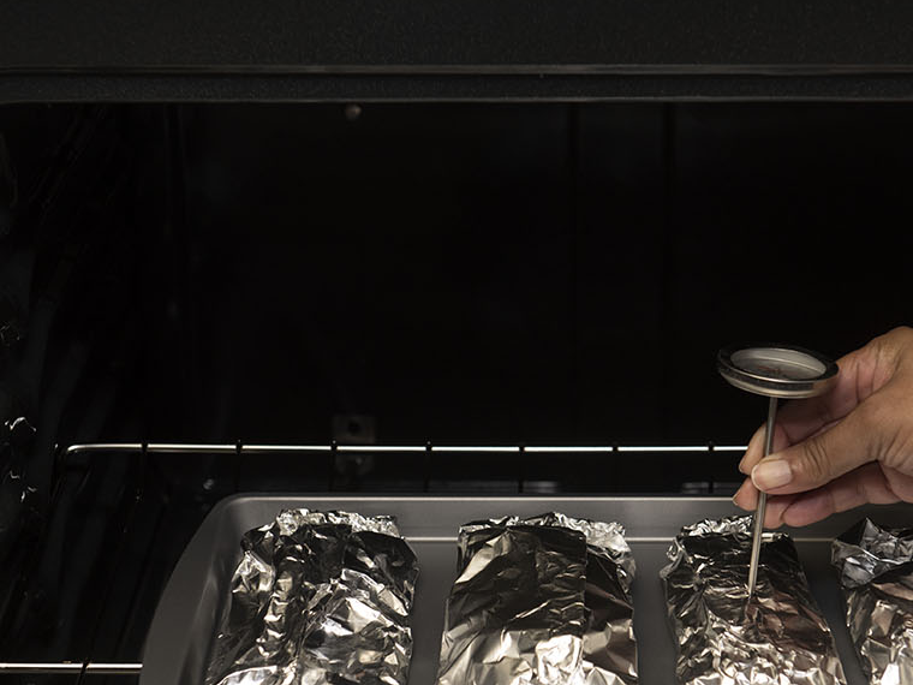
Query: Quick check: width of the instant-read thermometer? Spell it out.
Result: four centimetres
